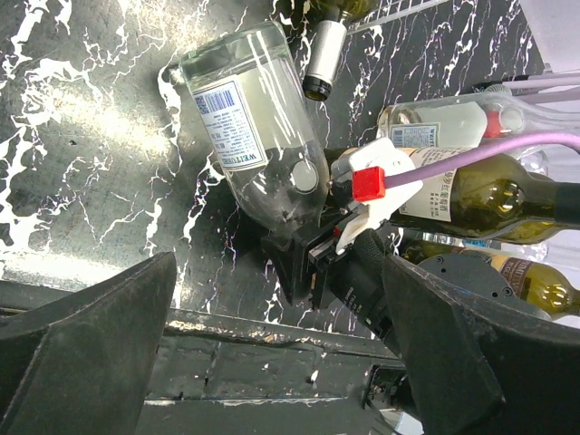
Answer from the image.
[request] How far left or right should I steer the arm to line up with the wine bottle at pixel (536,283)? [centimetres] Round it.
[reply] Right 30 centimeters
[request] How far left/right must the TCP travel to sit in line with the maroon label at pixel (514,269)? [centimetres] Round it.
[reply] Right 29 centimeters
[request] What is the projected distance from the fingertips to the wine bottle at pixel (536,283) along the approach direction? [centimetres] Round it.
[reply] 13 centimeters
[request] how much further does the gripper need to advance to be level with the maroon label at pixel (514,269)
[centimetres] Round it.
[reply] 15 centimeters
